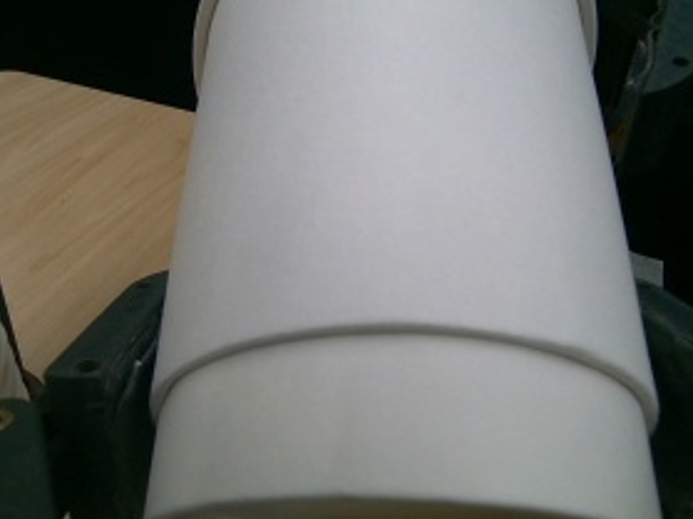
Which object lies further away from the lens, the cup at pixel (398, 259) or pixel (73, 43)?
Answer:
Pixel (73, 43)
Determine the distance from pixel (155, 170) to the cup at pixel (398, 259).
Answer:
17.8 inches
I want to know how far pixel (65, 120) is from the camera.
Answer:
20.0 inches
What distance is there between pixel (108, 212) and pixel (113, 31)?
Answer:
32.7 inches
what depth is pixel (113, 31) at
Answer:
41.9 inches
Let me know the depth of pixel (155, 170).
Answer:
18.2 inches
